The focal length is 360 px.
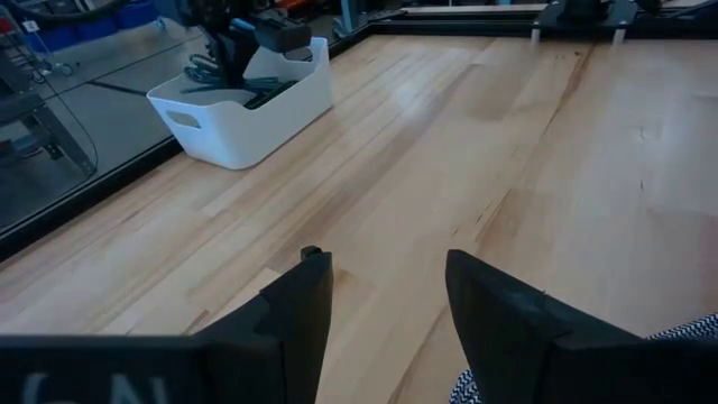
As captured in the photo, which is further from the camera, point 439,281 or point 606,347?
point 439,281

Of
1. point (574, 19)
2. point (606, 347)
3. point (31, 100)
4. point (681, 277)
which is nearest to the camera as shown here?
point (606, 347)

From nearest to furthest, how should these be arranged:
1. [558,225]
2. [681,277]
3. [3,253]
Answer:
[681,277] → [558,225] → [3,253]

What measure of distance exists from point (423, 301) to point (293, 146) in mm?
264

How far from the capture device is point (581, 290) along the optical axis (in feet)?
0.746

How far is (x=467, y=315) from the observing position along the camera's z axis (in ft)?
0.295

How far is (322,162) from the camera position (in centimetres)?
39.5

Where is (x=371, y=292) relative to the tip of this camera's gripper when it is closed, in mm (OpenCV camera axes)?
(-3, 41, 144)

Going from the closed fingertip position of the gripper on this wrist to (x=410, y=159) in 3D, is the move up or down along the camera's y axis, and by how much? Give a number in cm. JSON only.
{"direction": "up", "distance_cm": 6.6}

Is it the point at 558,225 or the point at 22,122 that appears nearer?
the point at 558,225

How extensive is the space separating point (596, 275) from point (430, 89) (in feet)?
1.092

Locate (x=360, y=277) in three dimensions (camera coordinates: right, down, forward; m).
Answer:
(-0.001, 0.052, 0.266)

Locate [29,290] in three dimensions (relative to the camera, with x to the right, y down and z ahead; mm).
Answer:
(-290, 73, 314)

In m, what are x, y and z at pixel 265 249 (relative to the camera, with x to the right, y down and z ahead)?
(-0.081, 0.037, 0.304)

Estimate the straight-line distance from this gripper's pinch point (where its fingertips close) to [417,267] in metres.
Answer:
0.159

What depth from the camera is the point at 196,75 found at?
44.5cm

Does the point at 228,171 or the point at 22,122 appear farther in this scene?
the point at 22,122

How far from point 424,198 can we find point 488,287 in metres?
0.244

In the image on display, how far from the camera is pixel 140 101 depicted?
3.220 m

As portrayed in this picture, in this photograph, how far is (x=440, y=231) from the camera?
0.287 meters

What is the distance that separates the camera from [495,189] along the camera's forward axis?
31.4 cm

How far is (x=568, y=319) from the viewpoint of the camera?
0.215ft

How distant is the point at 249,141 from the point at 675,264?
379mm

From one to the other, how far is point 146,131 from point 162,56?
6.330ft

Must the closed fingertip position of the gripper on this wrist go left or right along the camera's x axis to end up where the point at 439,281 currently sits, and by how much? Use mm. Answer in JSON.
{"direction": "right", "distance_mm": 43}

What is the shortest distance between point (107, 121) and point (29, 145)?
545 mm

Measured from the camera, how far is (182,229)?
1.129 feet
